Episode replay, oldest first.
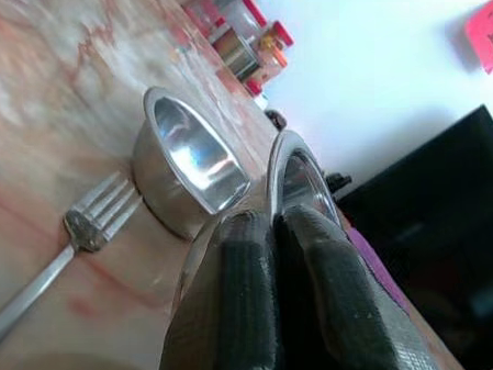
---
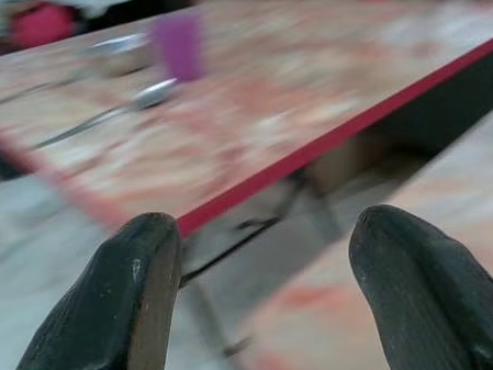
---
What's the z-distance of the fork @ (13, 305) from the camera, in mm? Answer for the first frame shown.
Around 144 millimeters.
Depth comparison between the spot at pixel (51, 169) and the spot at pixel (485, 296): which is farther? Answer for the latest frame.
The spot at pixel (51, 169).
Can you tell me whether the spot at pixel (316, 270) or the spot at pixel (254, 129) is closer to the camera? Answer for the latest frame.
The spot at pixel (316, 270).
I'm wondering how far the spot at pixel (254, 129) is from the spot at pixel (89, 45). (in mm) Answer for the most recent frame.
Around 594 millimeters.
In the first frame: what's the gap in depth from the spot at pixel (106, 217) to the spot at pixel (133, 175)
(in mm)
Around 49 millimeters.
